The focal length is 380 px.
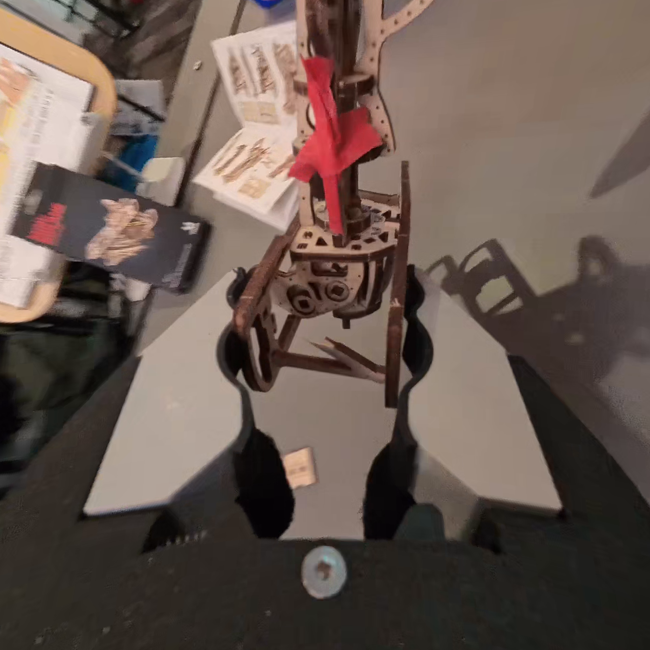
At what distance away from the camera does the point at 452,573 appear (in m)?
0.051

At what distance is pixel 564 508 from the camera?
0.203 feet

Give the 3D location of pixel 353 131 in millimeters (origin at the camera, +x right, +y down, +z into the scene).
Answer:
(9, -58, 109)

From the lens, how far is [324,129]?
0.103 meters

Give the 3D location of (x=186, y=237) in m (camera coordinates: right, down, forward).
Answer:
(-0.160, -0.104, 0.437)

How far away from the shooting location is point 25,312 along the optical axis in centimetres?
47.5

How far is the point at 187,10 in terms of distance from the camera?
8.622 feet

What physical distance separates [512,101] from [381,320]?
0.157m

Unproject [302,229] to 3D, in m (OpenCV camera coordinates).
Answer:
(-0.008, -0.034, 0.129)

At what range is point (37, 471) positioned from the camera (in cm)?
6.8

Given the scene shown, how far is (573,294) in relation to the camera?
7.21 inches

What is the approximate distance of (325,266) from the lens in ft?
0.419

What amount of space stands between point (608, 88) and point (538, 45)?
0.182ft

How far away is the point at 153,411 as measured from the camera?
0.259 feet

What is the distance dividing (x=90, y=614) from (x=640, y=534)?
78 millimetres

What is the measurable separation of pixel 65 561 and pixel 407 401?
6.3 centimetres
